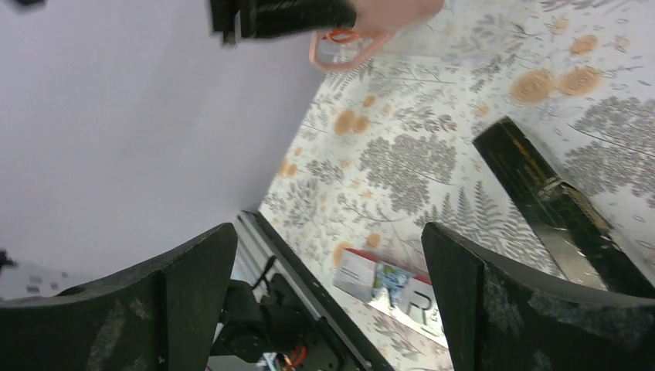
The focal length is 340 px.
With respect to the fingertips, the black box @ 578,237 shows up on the right side of the frame.
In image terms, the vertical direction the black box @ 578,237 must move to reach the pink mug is up.
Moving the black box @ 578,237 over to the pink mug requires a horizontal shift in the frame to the left.
